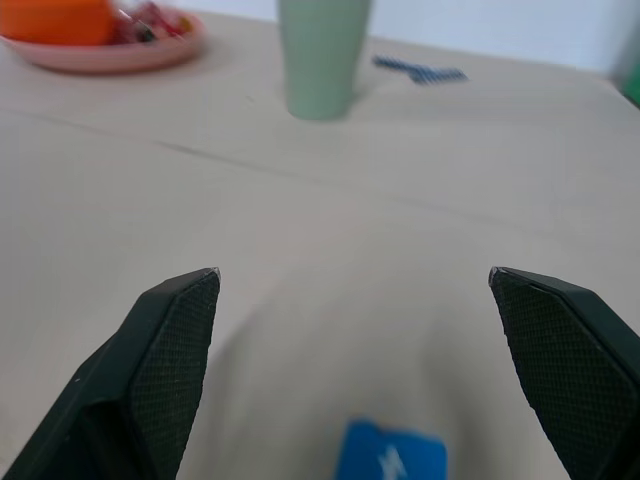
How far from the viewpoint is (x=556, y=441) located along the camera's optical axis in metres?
0.075

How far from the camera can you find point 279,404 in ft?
0.430

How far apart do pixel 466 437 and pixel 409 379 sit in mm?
26

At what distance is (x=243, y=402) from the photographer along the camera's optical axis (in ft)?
0.428

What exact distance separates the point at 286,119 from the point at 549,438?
11.19 inches

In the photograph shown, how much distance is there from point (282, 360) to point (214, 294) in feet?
0.186

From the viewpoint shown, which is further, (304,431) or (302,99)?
(302,99)

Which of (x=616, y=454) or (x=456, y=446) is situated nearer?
(x=616, y=454)

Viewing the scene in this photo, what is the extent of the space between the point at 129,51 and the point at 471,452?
15.81 inches

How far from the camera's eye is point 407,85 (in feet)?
1.379

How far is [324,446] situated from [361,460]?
0.045 ft

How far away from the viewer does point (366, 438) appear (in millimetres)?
118

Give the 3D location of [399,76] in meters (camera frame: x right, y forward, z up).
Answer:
(0.094, 0.444, 0.184)

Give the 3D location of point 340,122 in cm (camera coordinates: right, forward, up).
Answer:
(2.0, 31.9, 9.5)

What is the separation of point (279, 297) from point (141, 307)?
3.94 inches

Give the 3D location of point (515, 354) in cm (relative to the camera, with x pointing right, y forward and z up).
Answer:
(4.6, 9.1, -2.6)

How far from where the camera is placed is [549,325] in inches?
3.06

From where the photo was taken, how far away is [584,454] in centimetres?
6.7

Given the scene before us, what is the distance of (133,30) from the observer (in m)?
0.399

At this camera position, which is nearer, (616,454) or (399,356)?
(616,454)

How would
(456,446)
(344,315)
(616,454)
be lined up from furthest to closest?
1. (344,315)
2. (456,446)
3. (616,454)

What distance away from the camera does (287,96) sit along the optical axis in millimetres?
321

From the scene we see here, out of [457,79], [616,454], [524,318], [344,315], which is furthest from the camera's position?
[457,79]
